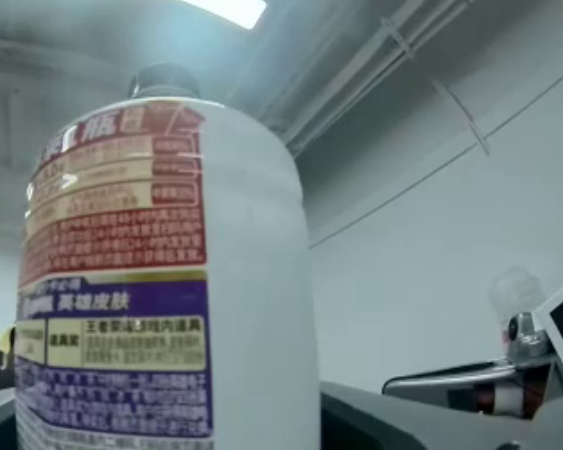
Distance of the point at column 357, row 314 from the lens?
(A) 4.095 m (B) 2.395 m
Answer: B
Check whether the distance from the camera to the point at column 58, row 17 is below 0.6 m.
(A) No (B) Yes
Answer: A
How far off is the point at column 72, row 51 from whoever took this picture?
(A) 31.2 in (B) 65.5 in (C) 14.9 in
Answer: B
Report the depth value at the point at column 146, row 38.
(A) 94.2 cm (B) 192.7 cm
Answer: B
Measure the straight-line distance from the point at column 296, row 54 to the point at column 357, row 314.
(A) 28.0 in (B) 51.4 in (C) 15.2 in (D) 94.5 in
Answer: D
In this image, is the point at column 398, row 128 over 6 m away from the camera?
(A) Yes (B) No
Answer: B
